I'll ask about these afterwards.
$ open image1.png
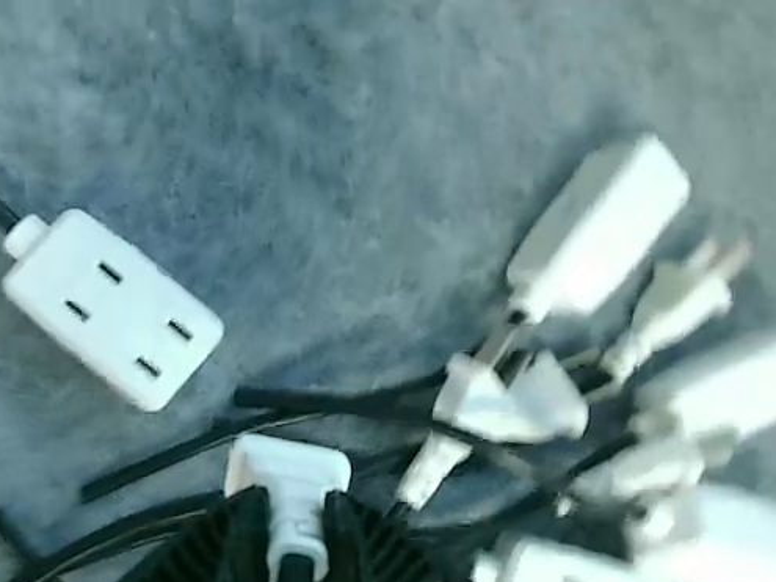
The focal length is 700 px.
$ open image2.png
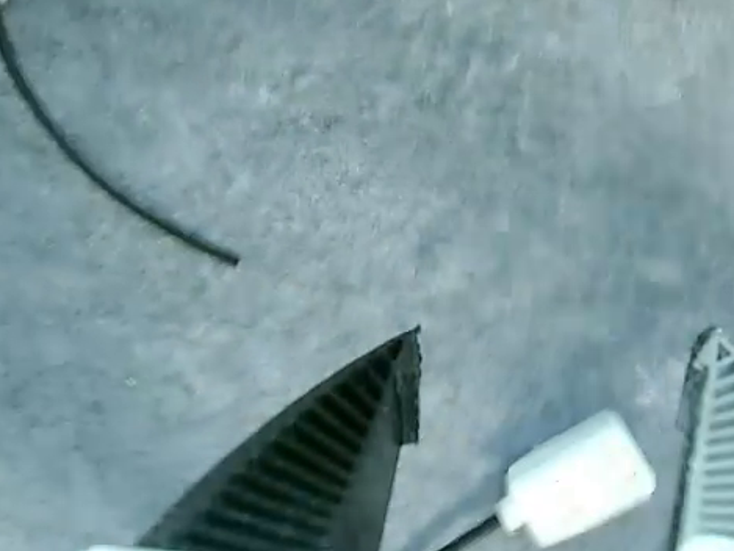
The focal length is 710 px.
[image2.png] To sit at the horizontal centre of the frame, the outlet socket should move left.
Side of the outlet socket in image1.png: left.
